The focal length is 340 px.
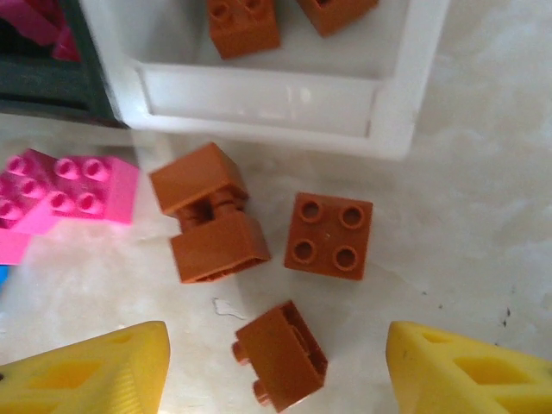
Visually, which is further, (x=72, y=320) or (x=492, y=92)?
(x=72, y=320)

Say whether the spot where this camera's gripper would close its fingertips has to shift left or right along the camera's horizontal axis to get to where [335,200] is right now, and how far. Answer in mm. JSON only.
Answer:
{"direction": "right", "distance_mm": 23}

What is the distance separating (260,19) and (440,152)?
0.102 meters

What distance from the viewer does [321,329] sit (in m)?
0.148

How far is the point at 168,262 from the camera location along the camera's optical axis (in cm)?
16.7

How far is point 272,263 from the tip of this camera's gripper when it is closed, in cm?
6.5

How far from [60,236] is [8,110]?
6.8cm

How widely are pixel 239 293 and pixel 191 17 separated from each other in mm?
138

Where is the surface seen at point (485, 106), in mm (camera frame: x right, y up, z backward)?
(94, 47, -150)

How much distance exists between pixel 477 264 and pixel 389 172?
0.173 ft

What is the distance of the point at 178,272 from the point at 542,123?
0.541 ft

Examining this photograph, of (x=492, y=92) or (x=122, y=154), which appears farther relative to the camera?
(x=122, y=154)

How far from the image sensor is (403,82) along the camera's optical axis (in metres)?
0.108

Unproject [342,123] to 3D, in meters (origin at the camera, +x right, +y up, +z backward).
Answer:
(0.024, 0.032, -0.124)

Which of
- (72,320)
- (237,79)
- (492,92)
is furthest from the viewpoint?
(72,320)

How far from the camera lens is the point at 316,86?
12.0cm

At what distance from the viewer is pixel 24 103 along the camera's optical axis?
160 millimetres

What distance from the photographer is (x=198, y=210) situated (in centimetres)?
14.2

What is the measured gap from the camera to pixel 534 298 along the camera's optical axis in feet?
0.438

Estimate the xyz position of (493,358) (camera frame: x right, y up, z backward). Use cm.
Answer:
(4.5, -3.1, -6.9)

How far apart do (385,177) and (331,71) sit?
0.193 ft

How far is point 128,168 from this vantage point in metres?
0.171

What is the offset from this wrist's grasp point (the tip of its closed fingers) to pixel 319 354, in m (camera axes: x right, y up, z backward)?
(0.018, -0.025, -0.048)

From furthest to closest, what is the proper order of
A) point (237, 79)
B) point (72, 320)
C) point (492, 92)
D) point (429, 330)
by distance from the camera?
point (72, 320), point (492, 92), point (237, 79), point (429, 330)

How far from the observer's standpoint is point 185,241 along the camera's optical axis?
134 mm

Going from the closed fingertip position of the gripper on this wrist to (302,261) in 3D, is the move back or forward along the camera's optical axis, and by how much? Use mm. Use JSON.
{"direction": "forward", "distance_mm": 37}
